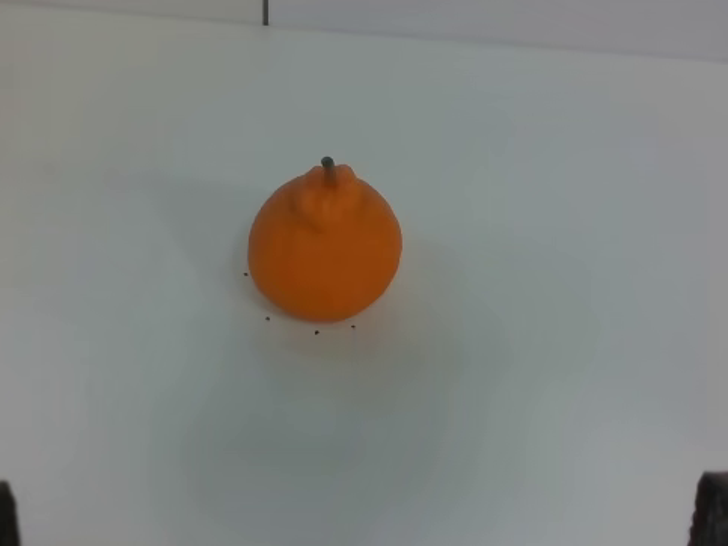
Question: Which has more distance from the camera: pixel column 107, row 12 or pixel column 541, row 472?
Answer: pixel column 107, row 12

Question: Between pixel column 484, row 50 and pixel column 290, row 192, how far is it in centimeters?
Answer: approximately 30.9 cm

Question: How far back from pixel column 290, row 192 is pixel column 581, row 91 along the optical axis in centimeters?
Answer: approximately 21.6 cm

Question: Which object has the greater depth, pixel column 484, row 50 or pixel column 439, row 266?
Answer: pixel column 484, row 50

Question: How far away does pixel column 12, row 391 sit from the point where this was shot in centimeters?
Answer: approximately 45.9 cm

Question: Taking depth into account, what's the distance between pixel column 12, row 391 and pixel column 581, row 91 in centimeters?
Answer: approximately 44.7 cm

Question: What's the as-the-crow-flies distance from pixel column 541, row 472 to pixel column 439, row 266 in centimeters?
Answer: approximately 14.7 cm

